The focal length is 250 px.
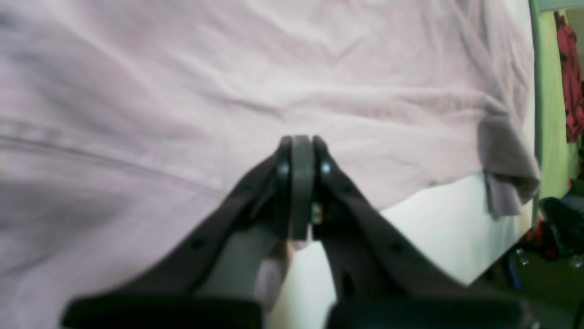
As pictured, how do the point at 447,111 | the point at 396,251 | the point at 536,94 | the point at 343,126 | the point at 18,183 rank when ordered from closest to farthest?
the point at 396,251, the point at 18,183, the point at 343,126, the point at 447,111, the point at 536,94

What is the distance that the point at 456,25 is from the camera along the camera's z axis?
26.7cm

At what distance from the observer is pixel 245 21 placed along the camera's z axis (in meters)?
0.134

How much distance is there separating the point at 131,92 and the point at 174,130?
0.074 feet

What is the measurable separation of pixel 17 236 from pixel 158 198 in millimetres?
47

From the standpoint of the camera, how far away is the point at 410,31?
219 millimetres

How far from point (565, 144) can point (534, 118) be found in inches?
10.48

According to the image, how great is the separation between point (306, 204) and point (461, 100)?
0.246 metres

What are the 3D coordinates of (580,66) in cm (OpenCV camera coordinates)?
(82.2, -29.1, 69.8)

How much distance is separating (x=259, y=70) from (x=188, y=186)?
0.074 meters

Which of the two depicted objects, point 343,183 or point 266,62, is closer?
point 343,183

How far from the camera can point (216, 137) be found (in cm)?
12.6

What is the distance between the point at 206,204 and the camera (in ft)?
0.404

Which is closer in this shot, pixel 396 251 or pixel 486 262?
pixel 396 251

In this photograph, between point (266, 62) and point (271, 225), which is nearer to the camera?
point (271, 225)

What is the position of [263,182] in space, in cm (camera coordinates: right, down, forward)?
(-1.2, 0.6, 8.9)

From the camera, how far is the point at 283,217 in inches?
3.97

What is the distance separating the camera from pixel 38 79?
0.089m

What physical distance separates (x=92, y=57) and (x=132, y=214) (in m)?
0.066

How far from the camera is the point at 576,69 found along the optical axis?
0.674 m

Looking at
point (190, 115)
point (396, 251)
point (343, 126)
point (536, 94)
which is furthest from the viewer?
point (536, 94)

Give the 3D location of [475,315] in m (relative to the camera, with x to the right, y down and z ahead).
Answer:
(0.028, 0.023, 0.039)

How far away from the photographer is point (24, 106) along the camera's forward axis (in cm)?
8.7
